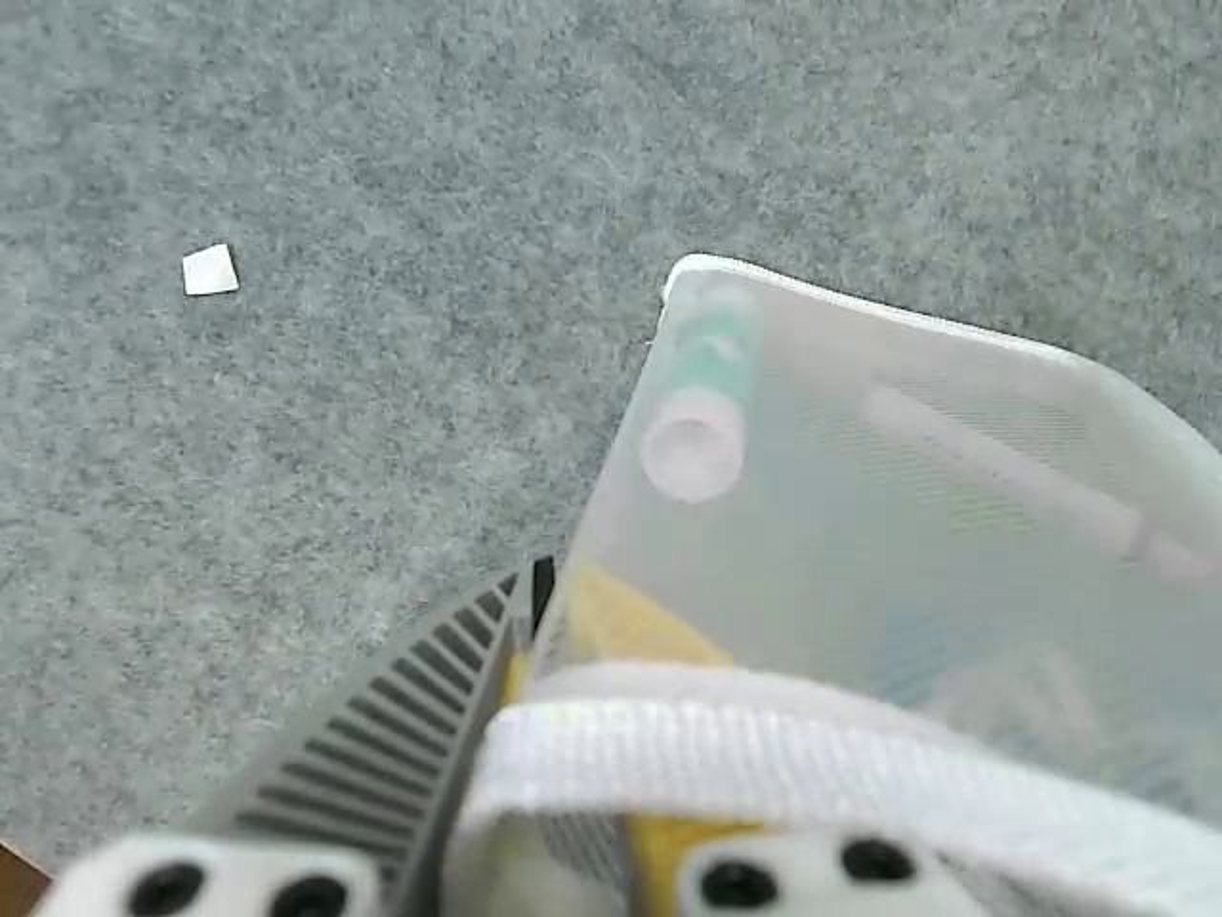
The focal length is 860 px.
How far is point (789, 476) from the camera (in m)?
0.18
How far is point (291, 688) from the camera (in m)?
0.25
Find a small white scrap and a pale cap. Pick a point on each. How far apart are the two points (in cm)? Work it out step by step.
Small white scrap: pixel (209, 270), depth: about 23.3 cm
Pale cap: pixel (695, 411), depth: about 17.8 cm
Gap across the image: about 13.0 cm
Depth gap = 23.3 - 17.8 = 5.5 cm
Total distance = sqrt(gap across the image^2 + depth gap^2) = sqrt(13.0^2 + 5.5^2) = 14.1 cm
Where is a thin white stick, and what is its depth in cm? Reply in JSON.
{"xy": [1012, 476], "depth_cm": 18.9}
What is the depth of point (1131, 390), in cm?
22.3
